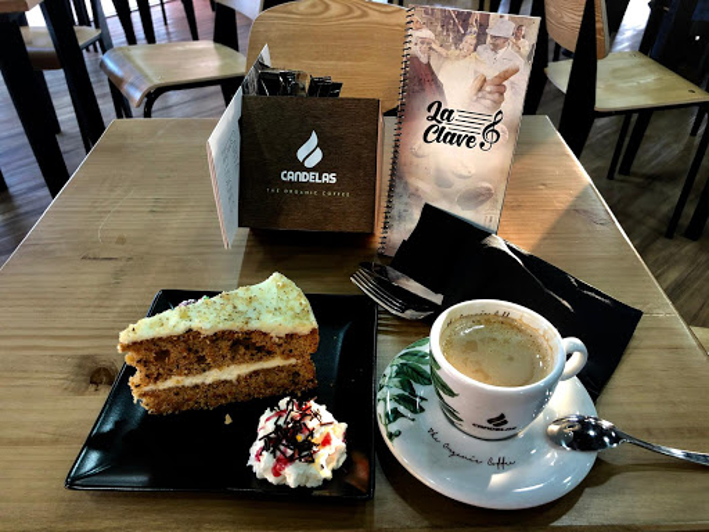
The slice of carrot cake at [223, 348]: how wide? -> 0.073 m.
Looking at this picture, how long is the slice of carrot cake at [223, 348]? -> 0.136 m.
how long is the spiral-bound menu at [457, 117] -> 0.190 m.
